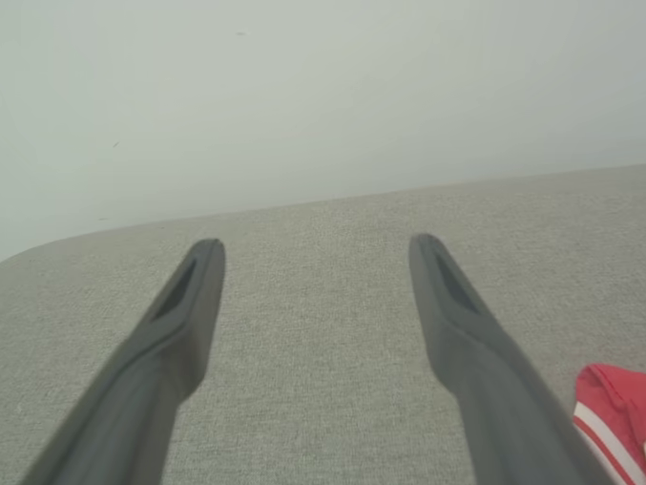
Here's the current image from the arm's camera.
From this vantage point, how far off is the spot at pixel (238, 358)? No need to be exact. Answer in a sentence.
It's about 29 centimeters away.

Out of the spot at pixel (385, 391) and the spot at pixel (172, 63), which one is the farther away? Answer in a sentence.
It would be the spot at pixel (172, 63).

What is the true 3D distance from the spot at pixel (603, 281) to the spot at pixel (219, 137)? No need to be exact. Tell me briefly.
Roughly 51 centimeters.

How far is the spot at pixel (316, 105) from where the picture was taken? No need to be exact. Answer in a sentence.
The depth is 62 centimeters.

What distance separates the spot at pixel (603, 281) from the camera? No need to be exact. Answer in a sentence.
The spot at pixel (603, 281) sits about 30 centimeters away.

